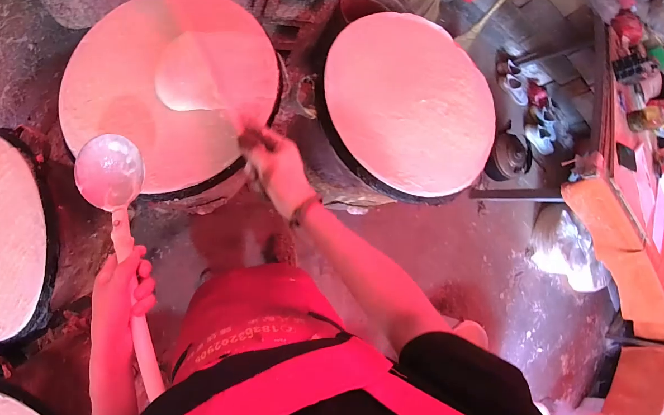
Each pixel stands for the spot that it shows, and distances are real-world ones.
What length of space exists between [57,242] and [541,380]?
8.483ft

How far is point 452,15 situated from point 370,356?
190.3cm

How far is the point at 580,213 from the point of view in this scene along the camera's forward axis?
1095 millimetres

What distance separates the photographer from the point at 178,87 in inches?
18.15

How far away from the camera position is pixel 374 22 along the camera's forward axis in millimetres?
603

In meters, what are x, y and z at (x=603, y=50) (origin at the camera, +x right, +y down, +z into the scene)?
(1.137, -0.633, 0.964)

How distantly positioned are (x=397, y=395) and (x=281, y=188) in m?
0.296

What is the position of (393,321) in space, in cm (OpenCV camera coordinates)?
(7.4, 13.4, 38.6)

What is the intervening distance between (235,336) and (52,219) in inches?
13.83

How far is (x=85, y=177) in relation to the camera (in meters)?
0.345

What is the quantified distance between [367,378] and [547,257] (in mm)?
1869

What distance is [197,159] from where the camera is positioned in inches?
18.89

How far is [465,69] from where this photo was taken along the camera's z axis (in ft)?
2.176

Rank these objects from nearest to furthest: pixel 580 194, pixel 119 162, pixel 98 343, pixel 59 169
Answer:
1. pixel 98 343
2. pixel 119 162
3. pixel 59 169
4. pixel 580 194

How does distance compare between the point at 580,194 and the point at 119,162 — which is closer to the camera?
the point at 119,162

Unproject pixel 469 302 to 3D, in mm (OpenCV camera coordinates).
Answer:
(726, 490, 1641)

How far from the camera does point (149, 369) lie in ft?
0.918

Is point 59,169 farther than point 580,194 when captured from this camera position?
No

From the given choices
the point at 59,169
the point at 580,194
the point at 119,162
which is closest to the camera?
the point at 119,162

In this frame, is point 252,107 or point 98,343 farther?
point 252,107

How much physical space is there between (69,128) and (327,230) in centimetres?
44.1

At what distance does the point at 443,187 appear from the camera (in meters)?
0.627

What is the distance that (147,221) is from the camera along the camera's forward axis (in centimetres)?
116.7
